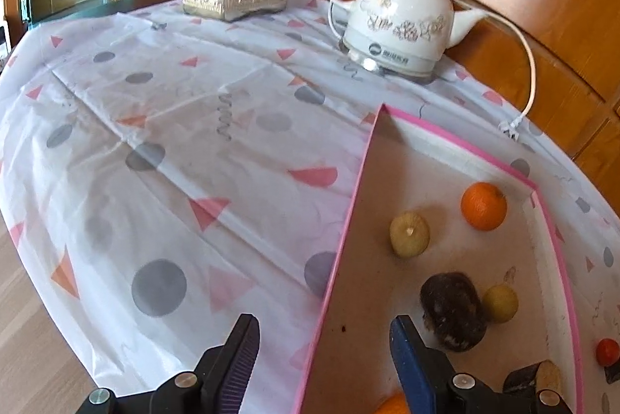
Keeping the white electric kettle where it is, which way must the small yellow fruit at (x=502, y=303) be moved to reach it, right or left?

Left

What depth direction, closer to the camera or farther from it, takes the small yellow fruit at (x=502, y=303) to the white electric kettle?

Farther

Does the pale yellow round fruit at (x=409, y=233) measure narrower than 1 cm?

No

Which is it for the smaller orange at (x=483, y=206) to reach the dark brown fruit at (x=452, y=309): farther from the camera, or closer to it?

Closer

If the robot picked up the dark brown fruit at (x=452, y=309) and carried it over to the pale yellow round fruit at (x=409, y=233), would it move up or down in the image?

Up

The white electric kettle is where the pale yellow round fruit at (x=409, y=233) needs to go. Does it have to move closer to the camera or farther from the camera?

Farther

